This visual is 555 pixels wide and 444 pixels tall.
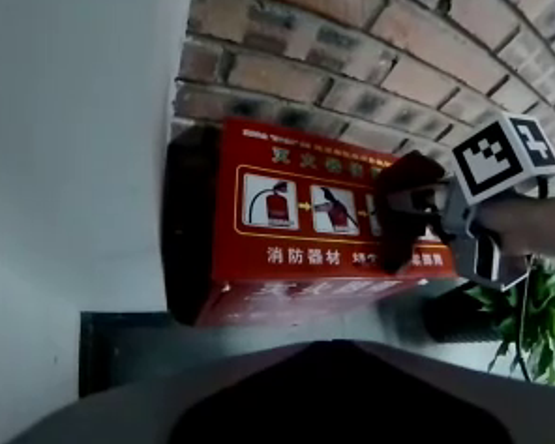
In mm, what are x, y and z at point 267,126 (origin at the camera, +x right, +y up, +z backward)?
(-15, 119, -344)

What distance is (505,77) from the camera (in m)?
0.303

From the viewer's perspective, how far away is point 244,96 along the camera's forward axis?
13.25 inches

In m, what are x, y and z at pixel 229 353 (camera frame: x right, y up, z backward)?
(-0.145, -0.376, -0.787)

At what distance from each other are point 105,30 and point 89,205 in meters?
0.141

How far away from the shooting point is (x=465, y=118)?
389 millimetres

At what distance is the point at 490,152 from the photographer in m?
0.193

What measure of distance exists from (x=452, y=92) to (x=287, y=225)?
0.311 metres

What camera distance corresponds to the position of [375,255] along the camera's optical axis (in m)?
0.327

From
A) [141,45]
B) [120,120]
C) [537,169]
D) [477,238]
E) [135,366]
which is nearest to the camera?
[141,45]

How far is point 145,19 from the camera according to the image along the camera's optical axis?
8.6 cm

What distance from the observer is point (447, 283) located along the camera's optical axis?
1175mm

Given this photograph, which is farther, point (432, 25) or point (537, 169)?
point (432, 25)

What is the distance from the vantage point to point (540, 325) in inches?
22.37

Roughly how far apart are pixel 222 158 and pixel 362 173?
18.8 cm

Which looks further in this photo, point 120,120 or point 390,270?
point 390,270

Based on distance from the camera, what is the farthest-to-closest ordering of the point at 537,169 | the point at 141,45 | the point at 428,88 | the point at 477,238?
the point at 428,88, the point at 477,238, the point at 537,169, the point at 141,45

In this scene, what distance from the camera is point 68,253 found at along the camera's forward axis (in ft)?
0.893

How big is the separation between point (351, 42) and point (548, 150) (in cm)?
23.3

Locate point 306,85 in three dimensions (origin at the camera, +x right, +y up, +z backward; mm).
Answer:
(32, 170, -327)

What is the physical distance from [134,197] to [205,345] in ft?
2.286

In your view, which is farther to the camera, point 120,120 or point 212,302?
point 212,302

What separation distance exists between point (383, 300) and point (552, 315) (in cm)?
59.0
